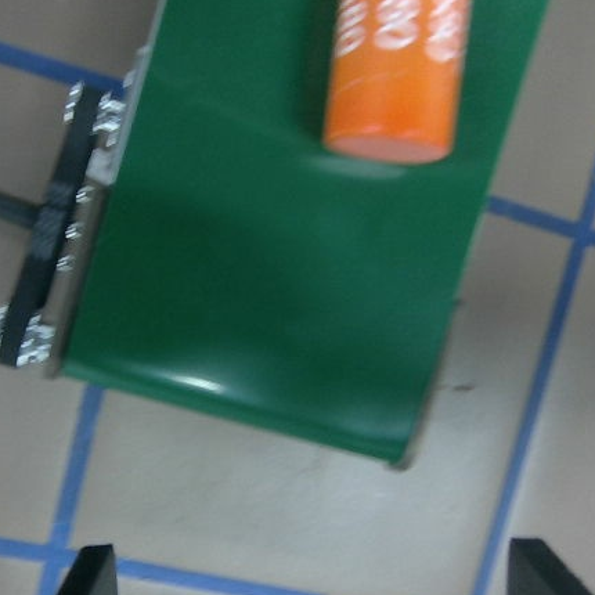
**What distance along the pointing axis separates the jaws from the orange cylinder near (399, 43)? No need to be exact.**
approx. 89 millimeters

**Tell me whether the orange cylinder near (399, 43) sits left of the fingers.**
no

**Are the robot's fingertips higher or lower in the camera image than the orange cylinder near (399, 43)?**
lower

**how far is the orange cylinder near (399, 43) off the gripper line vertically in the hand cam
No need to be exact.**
up 151 millimeters

